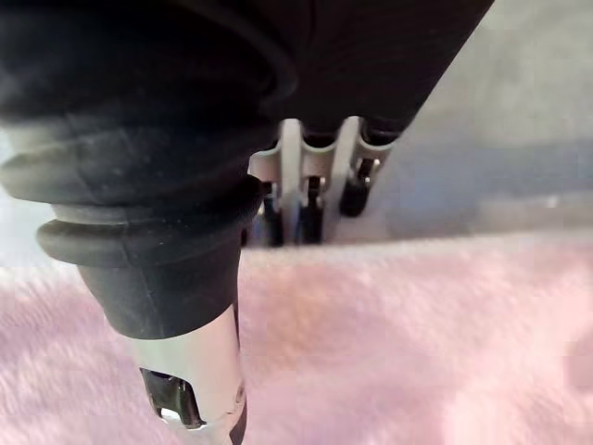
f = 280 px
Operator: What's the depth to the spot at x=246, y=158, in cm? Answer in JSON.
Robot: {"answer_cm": 6}
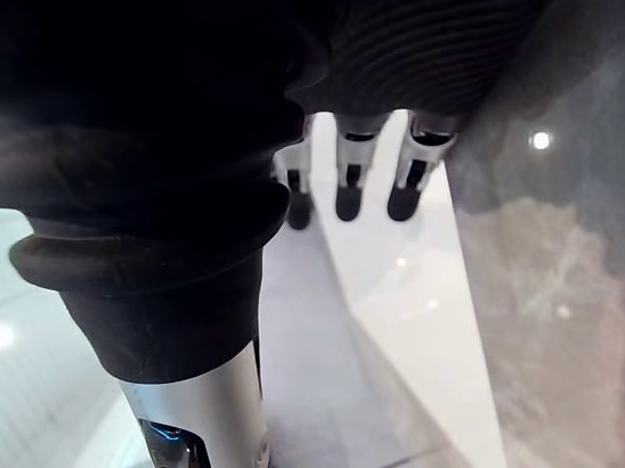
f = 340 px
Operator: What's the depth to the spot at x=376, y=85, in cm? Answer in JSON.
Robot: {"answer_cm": 9}
